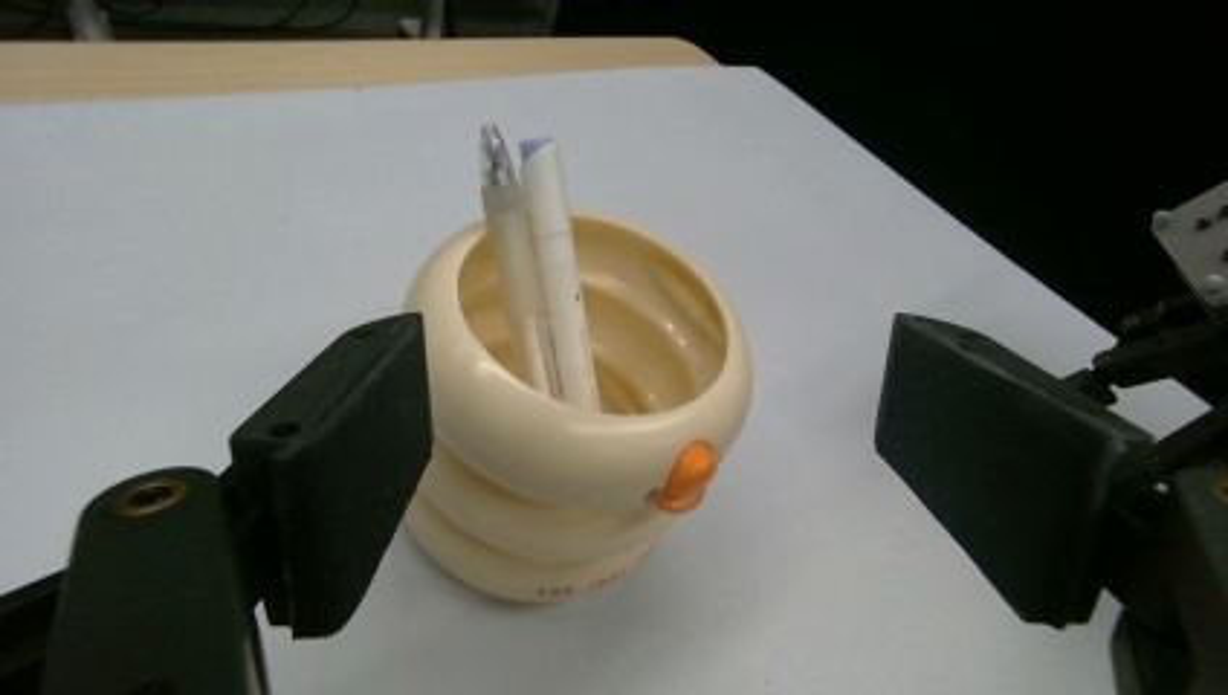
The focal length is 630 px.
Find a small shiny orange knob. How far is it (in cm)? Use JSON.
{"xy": [679, 499], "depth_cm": 16.1}
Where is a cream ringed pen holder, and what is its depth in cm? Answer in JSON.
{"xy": [557, 485], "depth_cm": 15.2}
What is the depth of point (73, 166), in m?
0.281
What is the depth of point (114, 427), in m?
0.211
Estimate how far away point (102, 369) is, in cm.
22.3
